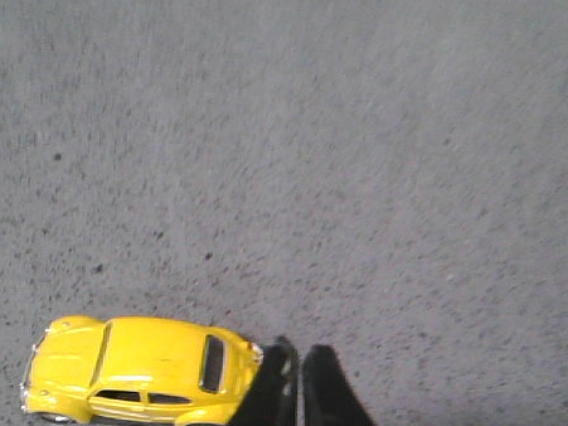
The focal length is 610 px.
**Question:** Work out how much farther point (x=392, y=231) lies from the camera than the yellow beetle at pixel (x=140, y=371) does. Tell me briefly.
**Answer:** Point (x=392, y=231) sits 97mm further back.

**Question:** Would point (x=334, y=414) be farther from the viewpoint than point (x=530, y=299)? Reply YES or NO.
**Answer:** NO.

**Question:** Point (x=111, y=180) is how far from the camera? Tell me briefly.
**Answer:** Maybe 384mm.

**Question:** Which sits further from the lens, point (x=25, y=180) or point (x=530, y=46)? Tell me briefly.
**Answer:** My answer is point (x=530, y=46).

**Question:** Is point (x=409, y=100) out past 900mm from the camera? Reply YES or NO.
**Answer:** NO.

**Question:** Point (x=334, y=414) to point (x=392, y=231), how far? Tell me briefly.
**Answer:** Straight line: 288mm.

